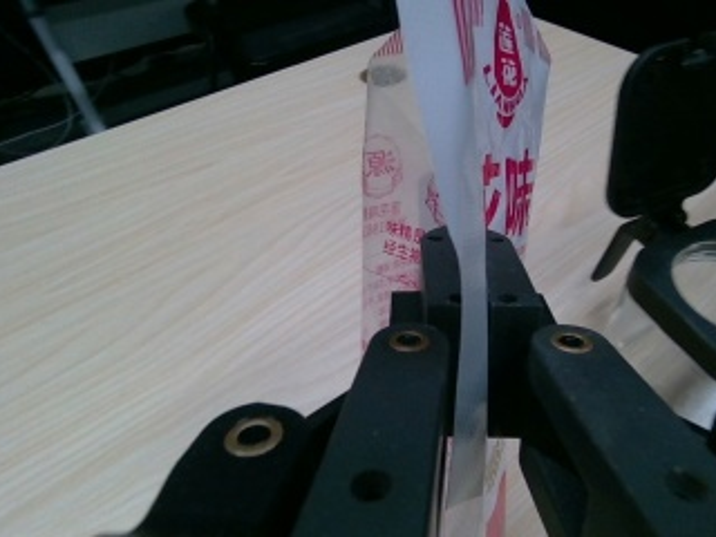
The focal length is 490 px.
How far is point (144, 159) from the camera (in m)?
0.410
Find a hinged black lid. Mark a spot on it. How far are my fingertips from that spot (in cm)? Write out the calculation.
Where the fingertips would meet: pixel (470, 301), depth ≈ 11.4 cm
Hinged black lid: pixel (688, 77), depth ≈ 19.8 cm
Forward = object depth - fingertip depth = 19.8 - 11.4 = 8.4 cm
Right of the fingertips ≈ 9.7 cm
Down from the fingertips ≈ -8.6 cm
Total distance = sqrt(forward^2 + right^2 + down^2) = sqrt(8.4^2 + 9.7^2 + (-8.6)^2) = 15.4 cm
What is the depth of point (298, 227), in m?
0.352
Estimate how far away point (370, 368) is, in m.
0.069
